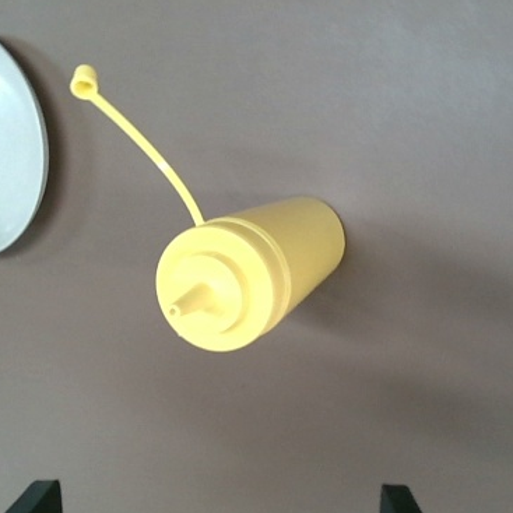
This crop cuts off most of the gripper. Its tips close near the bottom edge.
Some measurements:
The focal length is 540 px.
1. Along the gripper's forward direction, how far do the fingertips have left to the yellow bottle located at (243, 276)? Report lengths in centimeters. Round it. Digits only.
9
